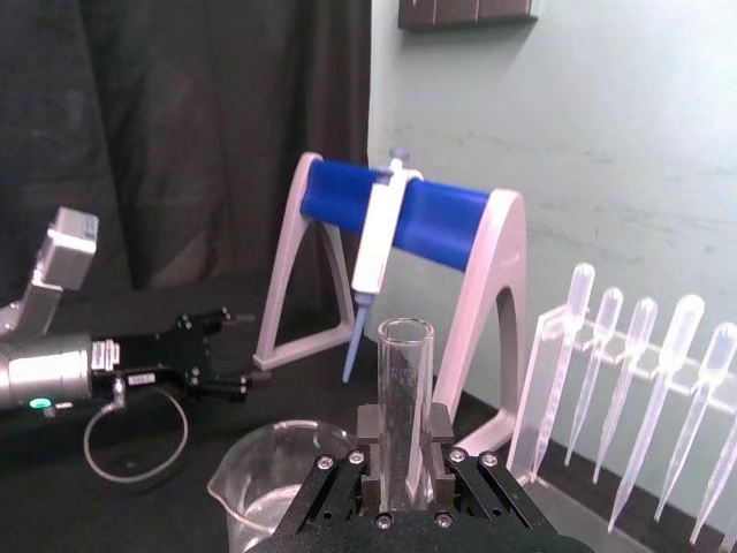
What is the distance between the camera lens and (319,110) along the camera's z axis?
2.931ft

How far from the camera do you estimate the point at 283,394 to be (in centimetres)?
56.7

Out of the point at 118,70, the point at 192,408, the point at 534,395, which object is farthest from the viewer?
the point at 118,70

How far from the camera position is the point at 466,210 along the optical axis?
39.0 cm

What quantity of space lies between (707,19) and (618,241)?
11.56 inches

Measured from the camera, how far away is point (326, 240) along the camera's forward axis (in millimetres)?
623

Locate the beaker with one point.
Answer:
[270, 478]

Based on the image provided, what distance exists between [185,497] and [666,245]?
67.7cm

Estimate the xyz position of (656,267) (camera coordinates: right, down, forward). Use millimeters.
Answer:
(420, -14, 653)

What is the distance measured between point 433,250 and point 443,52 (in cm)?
55.8

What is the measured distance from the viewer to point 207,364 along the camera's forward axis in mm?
423

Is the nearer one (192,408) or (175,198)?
(192,408)

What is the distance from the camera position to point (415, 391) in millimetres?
138

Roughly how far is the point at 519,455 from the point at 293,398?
0.28 m

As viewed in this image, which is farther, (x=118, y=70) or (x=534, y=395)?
(x=118, y=70)

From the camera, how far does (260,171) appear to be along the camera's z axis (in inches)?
34.98

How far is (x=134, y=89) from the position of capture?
0.71 m

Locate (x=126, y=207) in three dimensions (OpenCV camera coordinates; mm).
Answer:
(-407, -117, 759)
